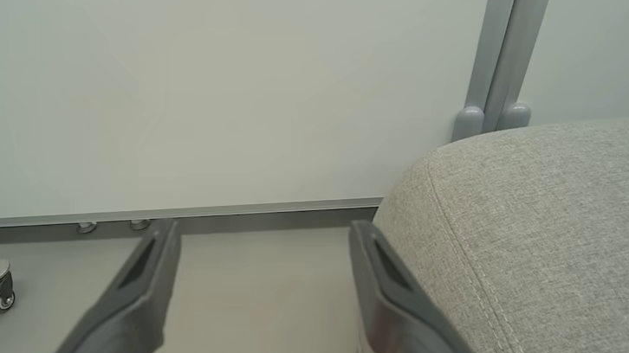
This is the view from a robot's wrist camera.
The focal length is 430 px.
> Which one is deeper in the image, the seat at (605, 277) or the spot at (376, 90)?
the spot at (376, 90)
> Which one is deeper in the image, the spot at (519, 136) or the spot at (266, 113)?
the spot at (266, 113)
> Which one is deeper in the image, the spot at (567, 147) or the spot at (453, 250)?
the spot at (567, 147)
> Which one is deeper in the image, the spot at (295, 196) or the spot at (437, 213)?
the spot at (295, 196)
